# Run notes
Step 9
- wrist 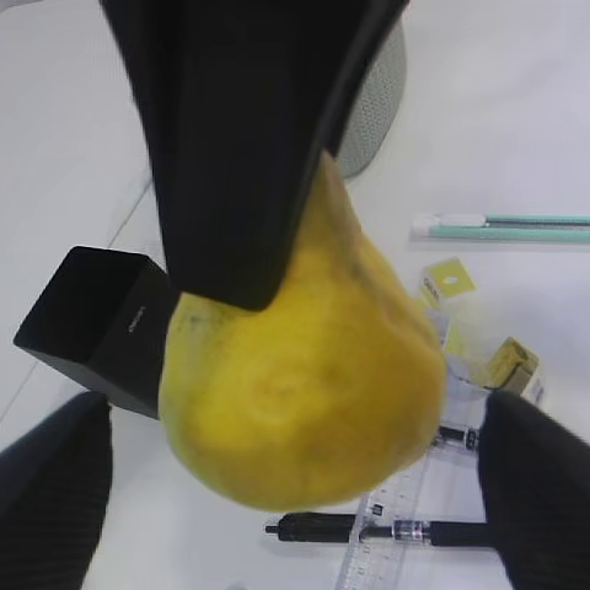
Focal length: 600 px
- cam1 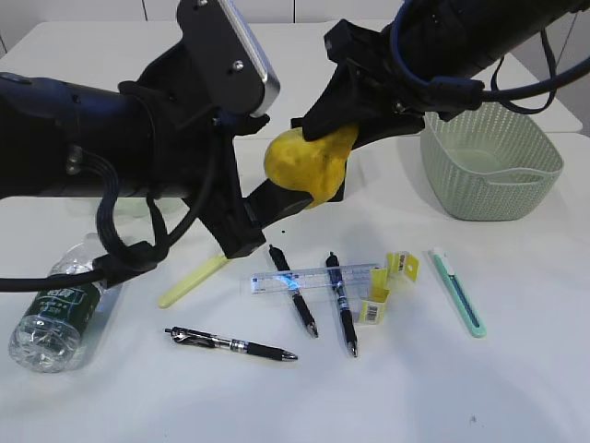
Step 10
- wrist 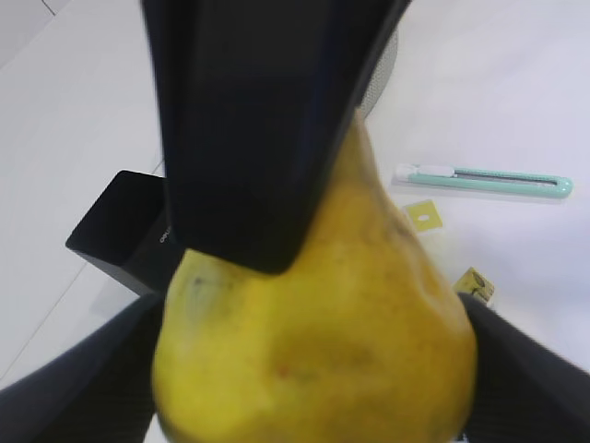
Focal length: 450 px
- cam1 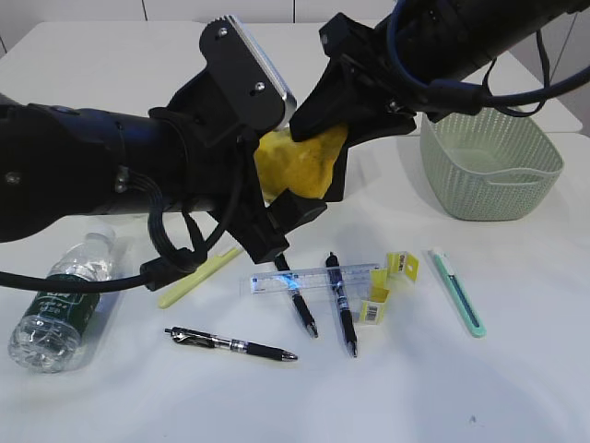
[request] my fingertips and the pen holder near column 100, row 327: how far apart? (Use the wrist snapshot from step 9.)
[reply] 0.254 m.
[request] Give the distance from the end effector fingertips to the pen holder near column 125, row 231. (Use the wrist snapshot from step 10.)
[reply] 0.244 m.
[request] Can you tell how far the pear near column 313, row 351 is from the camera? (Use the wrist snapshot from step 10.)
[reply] 0.074 m.
